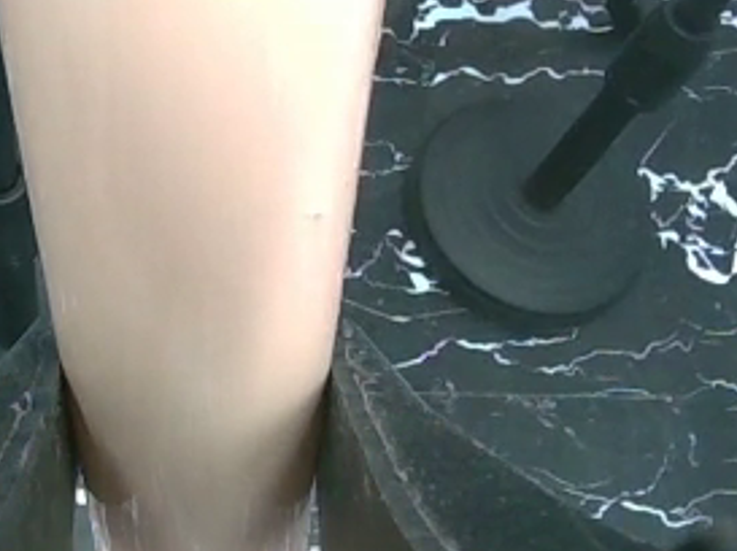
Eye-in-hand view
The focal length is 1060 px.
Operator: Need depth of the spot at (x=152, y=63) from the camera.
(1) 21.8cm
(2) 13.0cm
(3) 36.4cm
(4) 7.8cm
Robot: 4
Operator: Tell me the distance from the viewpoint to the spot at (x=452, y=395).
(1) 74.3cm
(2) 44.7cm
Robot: 2
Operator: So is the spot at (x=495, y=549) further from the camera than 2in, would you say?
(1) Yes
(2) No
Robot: 1
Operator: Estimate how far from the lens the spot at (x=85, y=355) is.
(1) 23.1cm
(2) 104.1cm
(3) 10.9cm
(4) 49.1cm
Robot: 3
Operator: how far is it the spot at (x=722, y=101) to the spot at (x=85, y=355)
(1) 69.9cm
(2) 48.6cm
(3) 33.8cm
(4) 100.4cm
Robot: 2
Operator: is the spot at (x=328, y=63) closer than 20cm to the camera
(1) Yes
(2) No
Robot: 1
